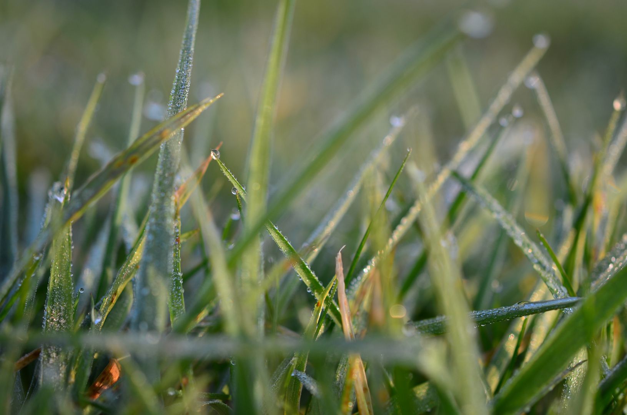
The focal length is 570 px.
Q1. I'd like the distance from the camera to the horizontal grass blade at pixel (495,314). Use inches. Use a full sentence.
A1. From where the picture was taken, the horizontal grass blade at pixel (495,314) is about 3.1 in away.

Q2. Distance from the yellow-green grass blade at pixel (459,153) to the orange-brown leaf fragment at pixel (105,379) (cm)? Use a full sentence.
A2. A string stretched from the orange-brown leaf fragment at pixel (105,379) to the yellow-green grass blade at pixel (459,153) would measure 7.1 cm.

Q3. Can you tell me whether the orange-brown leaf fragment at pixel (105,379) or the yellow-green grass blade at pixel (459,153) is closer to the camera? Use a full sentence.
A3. Depth-wise, of the orange-brown leaf fragment at pixel (105,379) and the yellow-green grass blade at pixel (459,153), the nearer is the orange-brown leaf fragment.

